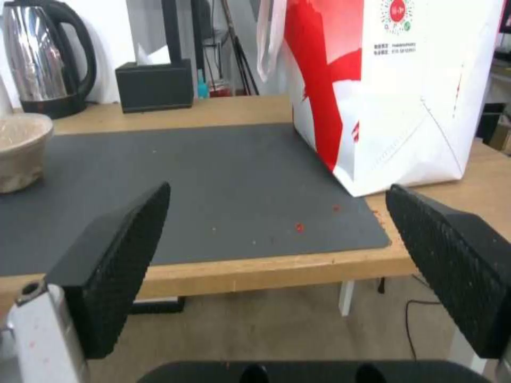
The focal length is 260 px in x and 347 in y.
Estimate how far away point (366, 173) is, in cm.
38.2
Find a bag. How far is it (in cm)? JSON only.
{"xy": [387, 75], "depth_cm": 34.6}
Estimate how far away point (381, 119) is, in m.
0.36
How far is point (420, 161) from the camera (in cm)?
38.4
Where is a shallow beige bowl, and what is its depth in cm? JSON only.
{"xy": [18, 150], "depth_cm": 37.7}
